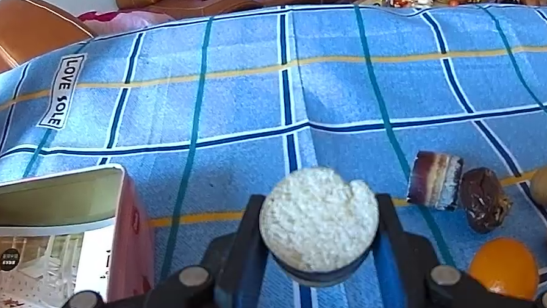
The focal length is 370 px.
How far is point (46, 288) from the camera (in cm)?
15.7
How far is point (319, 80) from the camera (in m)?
0.32
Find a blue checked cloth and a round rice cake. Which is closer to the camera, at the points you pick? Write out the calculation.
Blue checked cloth: pixel (209, 108), depth ≈ 30.7 cm
Round rice cake: pixel (318, 223), depth ≈ 9.7 cm
Depths: 9.7 < 30.7
Closer to the camera: round rice cake
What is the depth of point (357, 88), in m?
0.31
